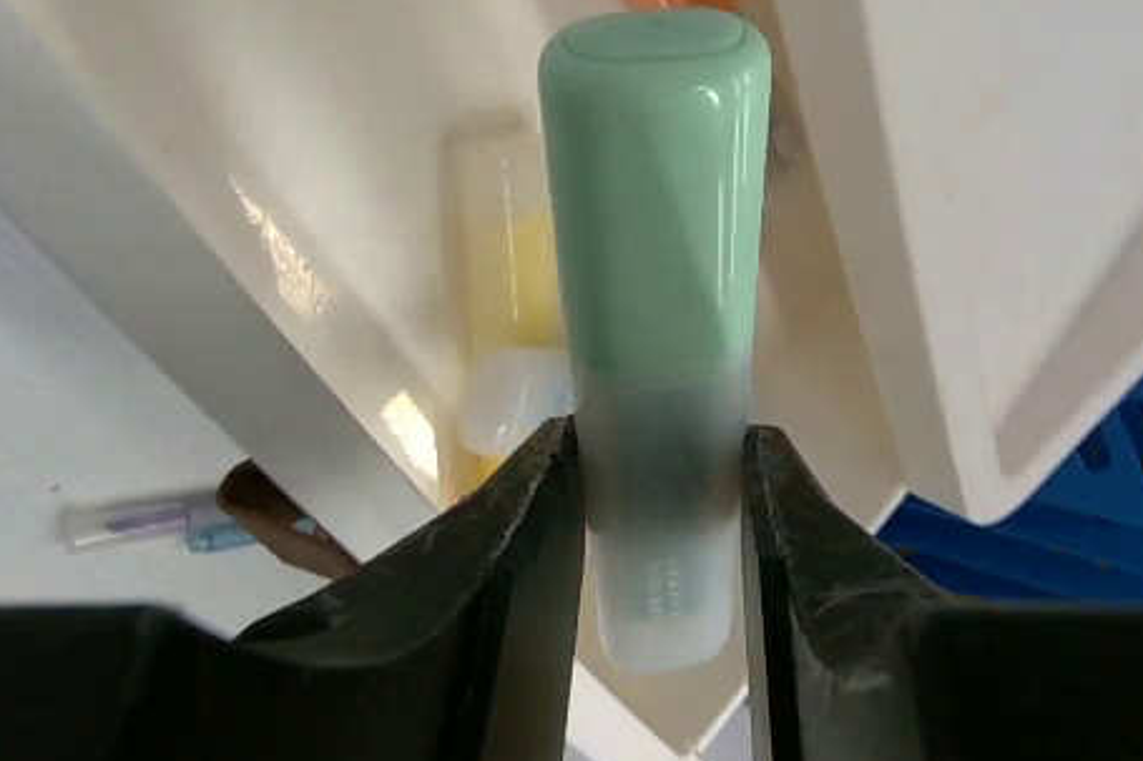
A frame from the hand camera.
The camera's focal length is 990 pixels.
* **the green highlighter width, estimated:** 22 millimetres
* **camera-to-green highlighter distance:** 97 millimetres
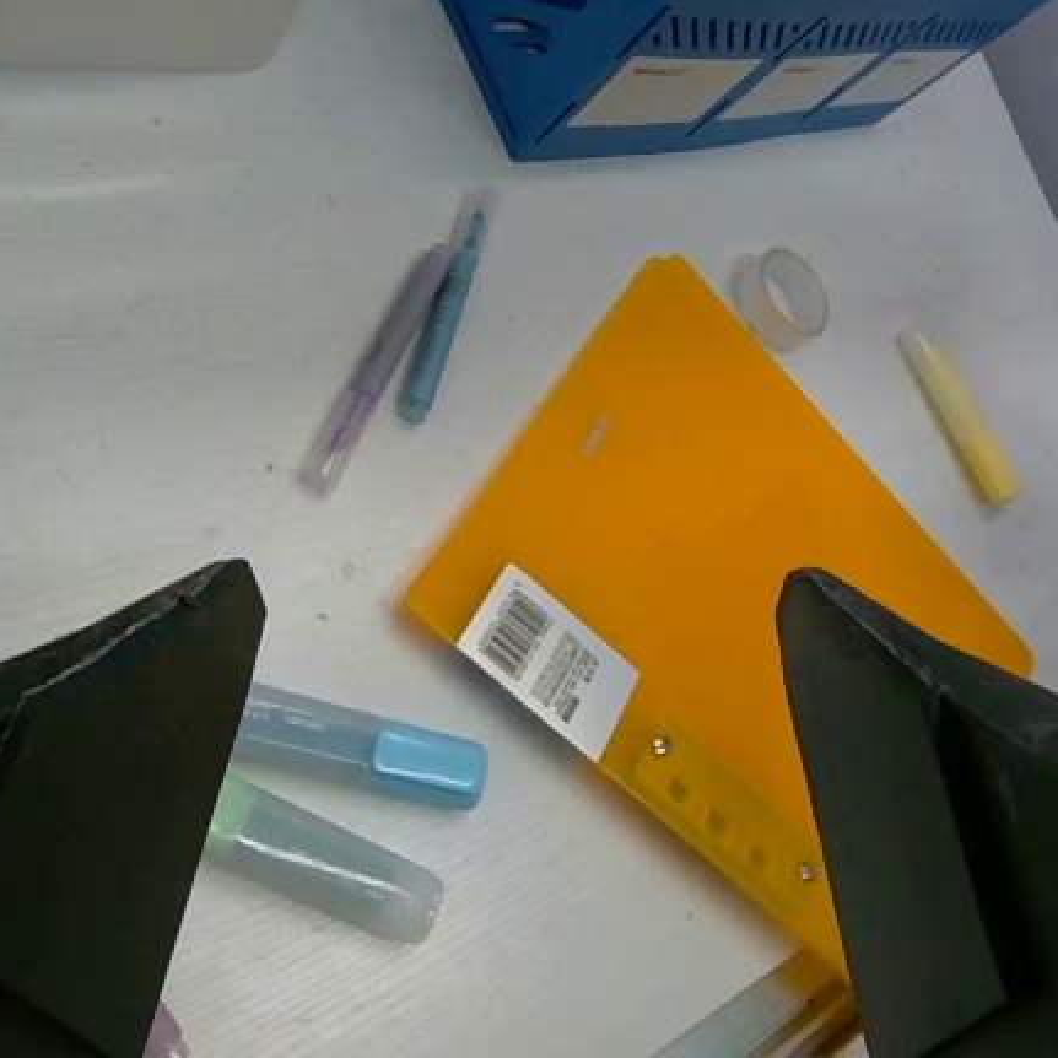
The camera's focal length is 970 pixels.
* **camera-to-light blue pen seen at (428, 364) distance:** 379 millimetres
